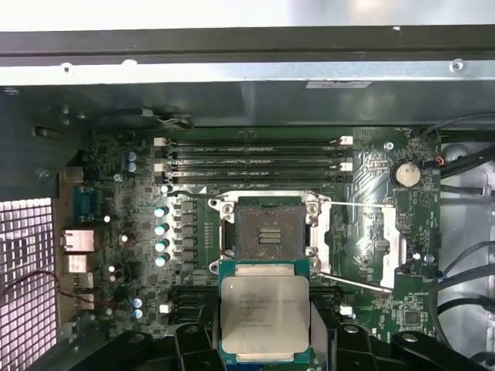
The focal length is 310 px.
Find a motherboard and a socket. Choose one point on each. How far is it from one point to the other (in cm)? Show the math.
Motherboard: at (372, 177), depth ≈ 25.8 cm
Socket: at (270, 229), depth ≈ 25.9 cm
Offset in the image plane ≈ 9.7 cm
Depth offset = 25.9 - 25.8 = 0.1 cm
Distance = sqrt(offset in the image plane^2 + depth offset^2) = sqrt(9.7^2 + 0.1^2) = 9.7 cm
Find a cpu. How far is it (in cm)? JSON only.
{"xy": [265, 315], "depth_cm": 14.4}
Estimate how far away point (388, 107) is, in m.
0.198
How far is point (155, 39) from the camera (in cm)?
10.8
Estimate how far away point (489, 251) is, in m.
0.271
